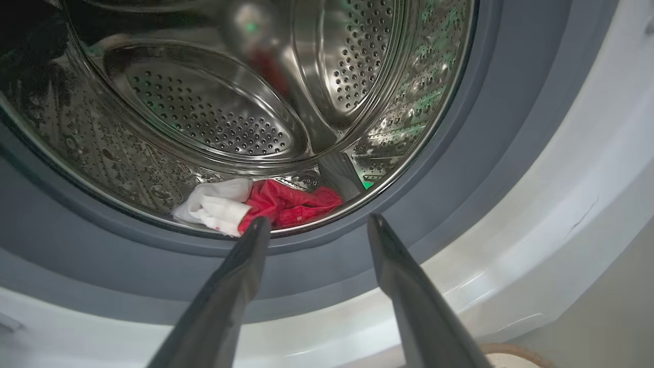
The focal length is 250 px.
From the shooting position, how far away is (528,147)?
0.568 ft

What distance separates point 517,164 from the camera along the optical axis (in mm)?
178

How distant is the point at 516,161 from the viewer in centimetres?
17.9

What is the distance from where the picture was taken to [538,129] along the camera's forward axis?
0.17 meters
